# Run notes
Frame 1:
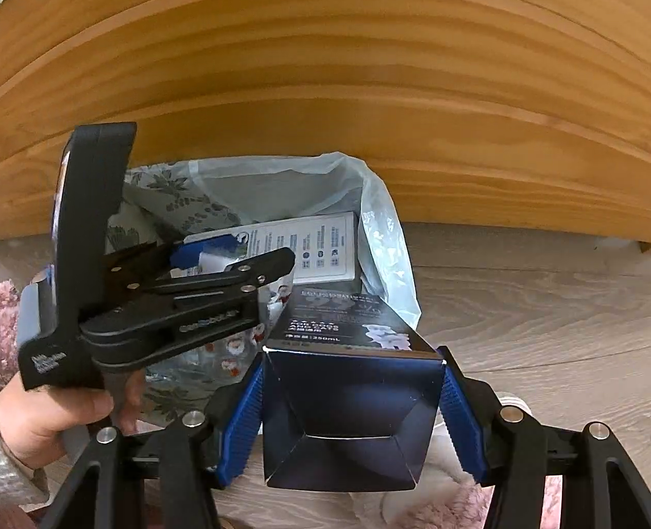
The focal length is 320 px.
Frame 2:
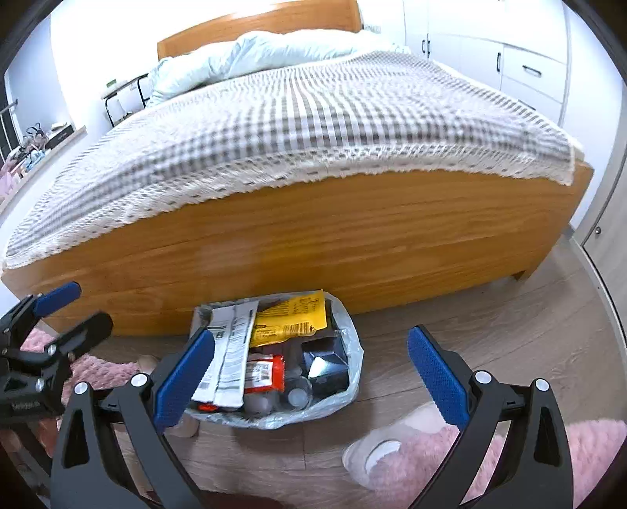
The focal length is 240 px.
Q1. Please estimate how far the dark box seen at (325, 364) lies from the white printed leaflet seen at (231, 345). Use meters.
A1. About 0.140 m.

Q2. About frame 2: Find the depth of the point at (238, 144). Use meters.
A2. It's roughly 0.215 m from the lens.

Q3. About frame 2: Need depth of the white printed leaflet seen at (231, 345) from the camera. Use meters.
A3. About 0.325 m from the camera.

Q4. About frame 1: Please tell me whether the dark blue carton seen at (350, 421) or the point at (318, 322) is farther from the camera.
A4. The point at (318, 322) lies farther out.

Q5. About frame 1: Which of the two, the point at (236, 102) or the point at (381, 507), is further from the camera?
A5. The point at (381, 507) is deeper.

